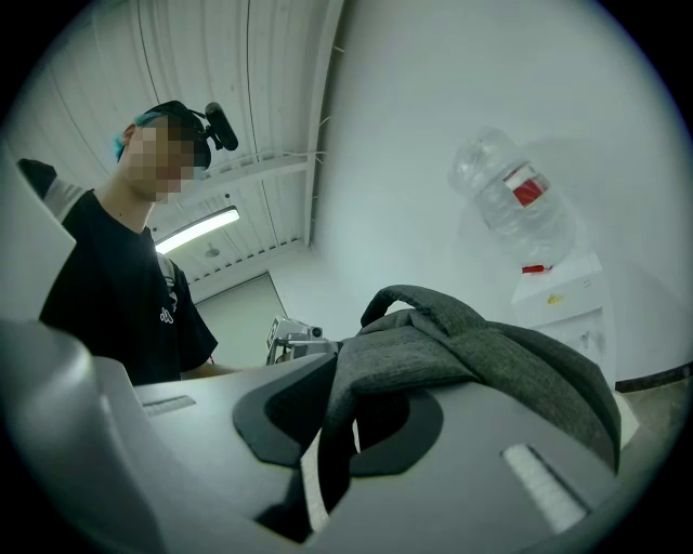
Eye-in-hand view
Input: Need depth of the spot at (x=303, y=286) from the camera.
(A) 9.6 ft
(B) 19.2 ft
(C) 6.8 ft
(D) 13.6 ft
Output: (A)
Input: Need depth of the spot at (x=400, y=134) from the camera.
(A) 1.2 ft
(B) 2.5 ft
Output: (B)
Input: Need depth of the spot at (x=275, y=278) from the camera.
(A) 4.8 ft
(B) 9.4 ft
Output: (B)
